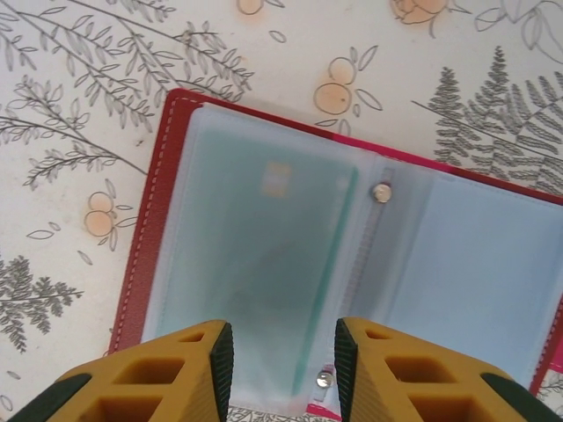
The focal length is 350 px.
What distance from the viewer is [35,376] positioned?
132 millimetres

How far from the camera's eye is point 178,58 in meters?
0.12

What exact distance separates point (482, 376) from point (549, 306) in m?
0.09

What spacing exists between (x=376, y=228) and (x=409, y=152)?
0.03 metres

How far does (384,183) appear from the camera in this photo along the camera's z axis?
0.391 ft

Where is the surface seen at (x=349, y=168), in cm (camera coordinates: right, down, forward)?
(2.3, -1.4, 11.7)

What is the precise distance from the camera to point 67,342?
13.1cm

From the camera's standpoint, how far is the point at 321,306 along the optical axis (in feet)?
0.41

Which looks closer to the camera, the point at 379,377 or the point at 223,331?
the point at 379,377

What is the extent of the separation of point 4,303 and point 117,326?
0.143 feet

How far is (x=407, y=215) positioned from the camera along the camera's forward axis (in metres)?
0.12

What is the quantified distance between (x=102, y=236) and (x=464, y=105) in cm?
13.9

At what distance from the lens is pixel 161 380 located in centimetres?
7.3

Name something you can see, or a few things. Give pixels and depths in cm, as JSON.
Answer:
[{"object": "card holder", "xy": [387, 255], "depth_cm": 12.1}, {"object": "teal credit card", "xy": [255, 264], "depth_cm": 11.9}]

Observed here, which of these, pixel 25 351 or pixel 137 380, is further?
pixel 25 351

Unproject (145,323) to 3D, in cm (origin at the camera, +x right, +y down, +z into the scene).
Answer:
(-5.0, 4.1, 12.5)

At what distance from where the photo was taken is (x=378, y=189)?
0.12m

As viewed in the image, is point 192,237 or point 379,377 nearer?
point 379,377
